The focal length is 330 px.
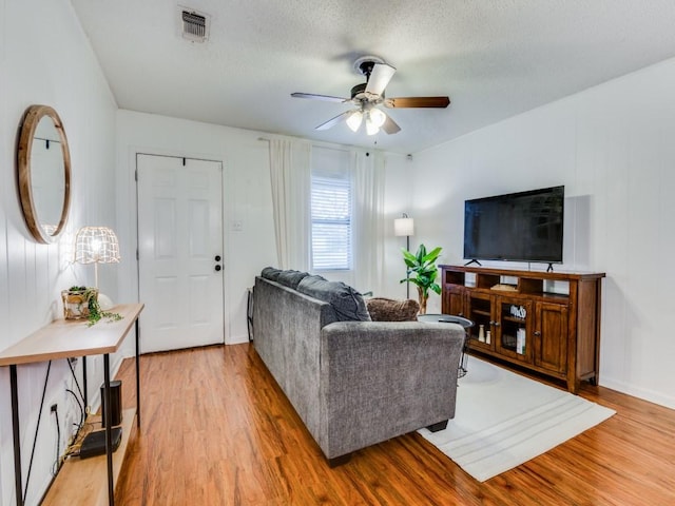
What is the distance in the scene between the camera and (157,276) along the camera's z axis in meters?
3.57

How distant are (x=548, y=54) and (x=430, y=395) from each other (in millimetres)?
2515

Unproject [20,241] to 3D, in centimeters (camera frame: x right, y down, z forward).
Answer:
(-127, -4, 131)

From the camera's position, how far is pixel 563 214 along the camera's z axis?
298 cm

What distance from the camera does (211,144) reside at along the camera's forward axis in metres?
3.79

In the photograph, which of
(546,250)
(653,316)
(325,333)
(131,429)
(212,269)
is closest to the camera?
(325,333)

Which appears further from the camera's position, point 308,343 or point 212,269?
point 212,269

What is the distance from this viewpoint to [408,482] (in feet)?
5.38

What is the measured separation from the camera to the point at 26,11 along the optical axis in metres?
1.36

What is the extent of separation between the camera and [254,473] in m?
1.70

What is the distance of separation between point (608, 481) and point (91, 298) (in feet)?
9.33

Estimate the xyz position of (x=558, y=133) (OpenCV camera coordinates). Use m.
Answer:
(2.11, -1.14, 3.11)

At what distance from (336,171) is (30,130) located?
11.4ft

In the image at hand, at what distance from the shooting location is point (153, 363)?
3.27 meters

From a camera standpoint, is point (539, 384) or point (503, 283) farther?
point (503, 283)

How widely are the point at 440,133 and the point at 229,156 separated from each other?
2.60 m

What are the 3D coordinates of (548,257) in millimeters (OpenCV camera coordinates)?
(1930, 43, 2973)

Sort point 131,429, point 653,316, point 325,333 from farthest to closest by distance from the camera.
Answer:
point 653,316 > point 131,429 > point 325,333

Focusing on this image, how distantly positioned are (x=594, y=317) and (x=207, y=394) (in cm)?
328

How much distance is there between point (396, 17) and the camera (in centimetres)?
196

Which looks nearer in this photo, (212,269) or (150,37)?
(150,37)

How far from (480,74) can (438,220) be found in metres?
2.18

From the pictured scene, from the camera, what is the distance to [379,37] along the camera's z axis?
2150mm
